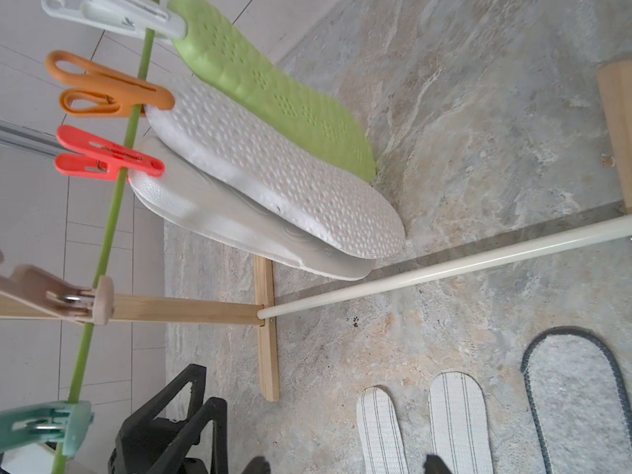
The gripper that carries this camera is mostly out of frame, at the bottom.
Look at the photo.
What's the sideways correction so the jaws line up with the pale green insole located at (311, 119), in centimetres? Return JSON. Positive means right. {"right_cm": -3}
vertical offset, wrist-cam image, gripper line to the pale green insole
(in centimetres) Return JSON. Use signs: + is down. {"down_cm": -8}
Along the line the hand is pointing, how far ahead of the fingertips does the pale green insole lie, in centimetres? Return JSON. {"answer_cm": 26}
